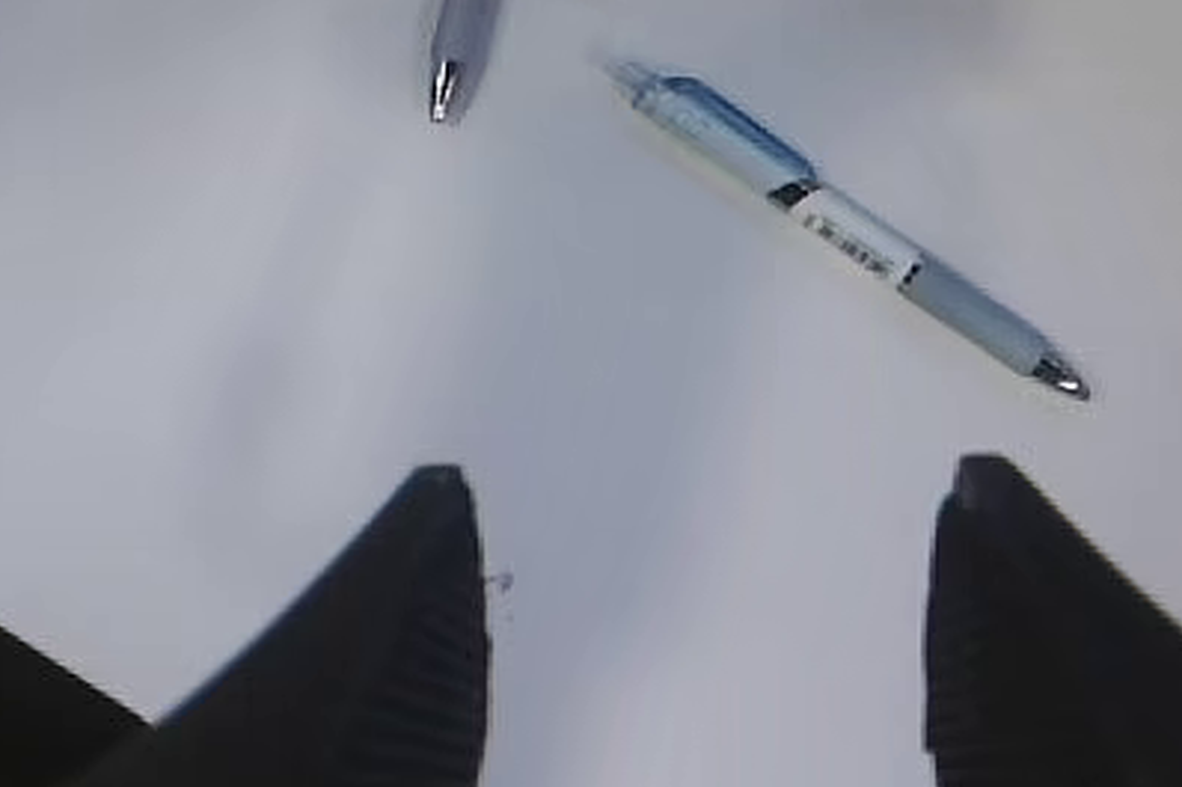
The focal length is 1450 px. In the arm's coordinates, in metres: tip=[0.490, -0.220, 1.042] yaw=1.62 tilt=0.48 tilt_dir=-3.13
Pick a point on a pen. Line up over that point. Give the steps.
Pen: at (675, 102)
Going straight down, the gripper lands at: (656, 347)
Offset right in the picture ≈ 0.005 m
Offset up in the picture ≈ 0.062 m
Picture right, in the arm's axes = (cos(yaw), sin(yaw)) = (cos(1.62), sin(1.62)) = (-0.049, 0.999)
Picture up, in the arm's axes = (-sin(yaw), cos(yaw)) = (-0.999, -0.049)
Move = offset right × picture right + offset up × picture up = 0.005 × (-0.049, 0.999) + 0.062 × (-0.999, -0.049) = (-0.062, 0.002) m
Goal = tip + move = (0.490, -0.220) + (-0.062, 0.002) = (0.428, -0.218) m
Length of the move = √((-0.062)² + 0.002²) = 0.062 m
Lined up before moving (within 0.02 m)? 0.062 ≥ 0.02, so no
